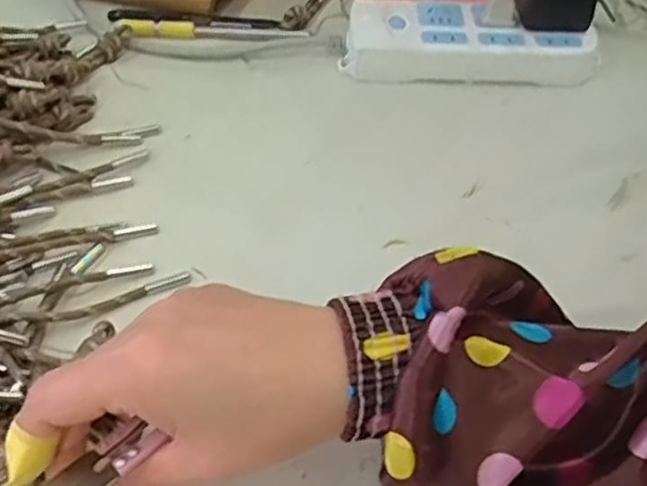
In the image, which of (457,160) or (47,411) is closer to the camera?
(47,411)

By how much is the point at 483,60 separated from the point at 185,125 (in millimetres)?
217

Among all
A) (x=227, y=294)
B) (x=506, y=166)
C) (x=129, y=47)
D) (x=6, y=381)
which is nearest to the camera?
(x=227, y=294)

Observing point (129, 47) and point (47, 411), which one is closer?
point (47, 411)

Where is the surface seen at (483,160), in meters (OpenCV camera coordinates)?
(0.114, -0.059, 0.499)

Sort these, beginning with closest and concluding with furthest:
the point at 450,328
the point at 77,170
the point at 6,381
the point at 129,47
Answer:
the point at 450,328, the point at 6,381, the point at 77,170, the point at 129,47

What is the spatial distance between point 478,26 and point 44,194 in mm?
327

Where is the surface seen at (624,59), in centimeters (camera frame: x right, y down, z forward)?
(24.0, -14.7, 55.4)

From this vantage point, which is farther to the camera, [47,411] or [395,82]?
[395,82]

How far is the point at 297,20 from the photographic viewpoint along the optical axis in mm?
565

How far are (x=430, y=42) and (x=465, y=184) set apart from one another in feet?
0.357

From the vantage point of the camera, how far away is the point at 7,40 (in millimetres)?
524

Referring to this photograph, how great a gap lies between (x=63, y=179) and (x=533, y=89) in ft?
1.082

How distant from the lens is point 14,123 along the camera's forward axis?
17.18 inches

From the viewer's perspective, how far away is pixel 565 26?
1.735 feet

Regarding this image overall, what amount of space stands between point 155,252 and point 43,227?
0.068 meters

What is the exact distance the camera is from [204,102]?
19.67 inches

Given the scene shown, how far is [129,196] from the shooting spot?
0.429 metres

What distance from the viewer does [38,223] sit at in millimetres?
417

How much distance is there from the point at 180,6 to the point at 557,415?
0.454m

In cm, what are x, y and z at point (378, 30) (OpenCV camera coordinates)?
(4.1, -15.6, 52.1)

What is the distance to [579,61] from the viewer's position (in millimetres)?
518

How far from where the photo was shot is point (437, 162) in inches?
20.04
